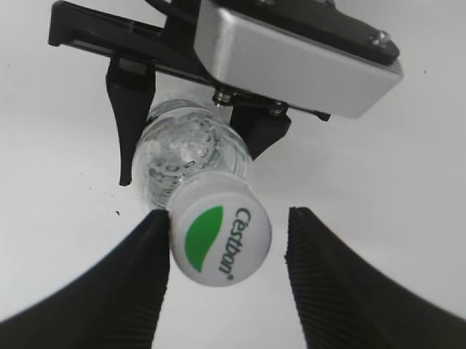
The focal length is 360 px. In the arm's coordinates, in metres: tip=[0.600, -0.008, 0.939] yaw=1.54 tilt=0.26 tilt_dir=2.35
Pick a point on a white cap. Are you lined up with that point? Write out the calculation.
White cap: at (220, 231)
Spot straight below the gripper: (231, 236)
Error right in the image: about -0.006 m
Error up in the image: about 0.010 m
Image right, in the arm's axes = (cos(yaw), sin(yaw)) = (cos(1.54), sin(1.54)) = (0.031, 1.000)
Image up, in the arm's axes = (-sin(yaw), cos(yaw)) = (-1.000, 0.031)
Move = error right * image right + error up * image up = -0.006 * (0.031, 1.000) + 0.010 * (-1.000, 0.031) = (-0.010, -0.006) m
Goal = tip + move = (0.600, -0.008) + (-0.010, -0.006) = (0.590, -0.014) m
Length of the move = sqrt((-0.010)^2 + (-0.006)^2) = 0.012 m
Lined up (within 0.02 m)? 0.012 < 0.02, so yes
